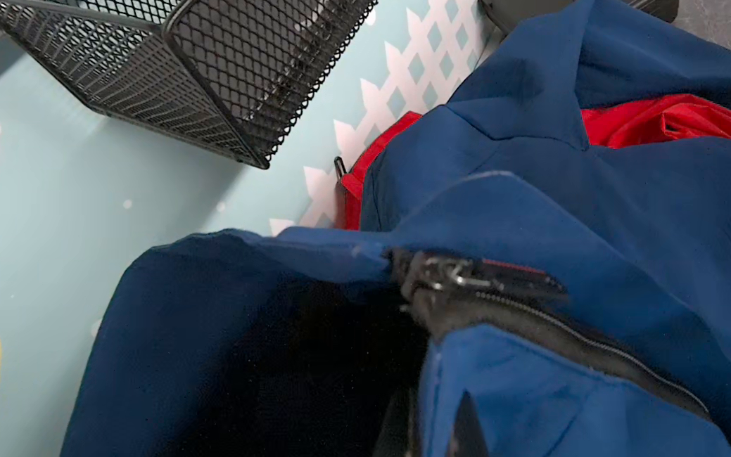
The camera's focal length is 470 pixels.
### From this vantage point, how far off is the spot at pixel (295, 200)? [centimeters] Round it. Tell me briefly.
Roughly 49 centimetres.

### From this vantage point, how far off is the spot at pixel (641, 121)? [centimeters] Round it. Tell me briefly.
Roughly 40 centimetres.

### From this vantage point, how far off is the spot at pixel (711, 22)? [centimeters] Round it. Tell me briefly.
Roughly 52 centimetres.

### From this vantage point, how far off is the spot at pixel (706, 58)? [centimeters] Round it. Tell me briefly.
Roughly 39 centimetres.

### From this vantage point, how far off is the spot at pixel (124, 156)? [centimeters] Round it. Tell me briefly.
Roughly 36 centimetres.

